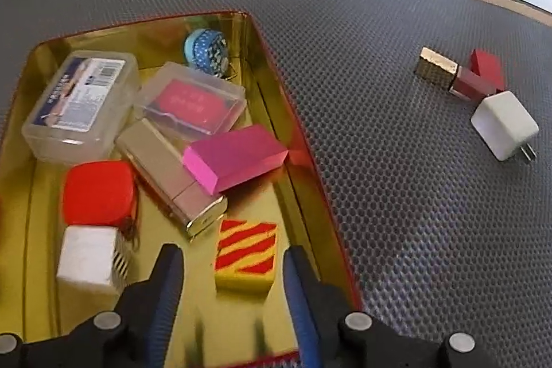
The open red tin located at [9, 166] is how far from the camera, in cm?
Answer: ~18.3 cm
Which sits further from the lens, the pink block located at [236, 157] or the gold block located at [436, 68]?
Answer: The gold block
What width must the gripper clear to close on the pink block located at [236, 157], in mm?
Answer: ~32 mm
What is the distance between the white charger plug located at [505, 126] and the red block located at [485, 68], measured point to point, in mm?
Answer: ~90 mm
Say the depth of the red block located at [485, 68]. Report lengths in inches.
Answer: ~10.7 in
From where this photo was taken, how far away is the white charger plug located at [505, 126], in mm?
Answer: ~214 mm
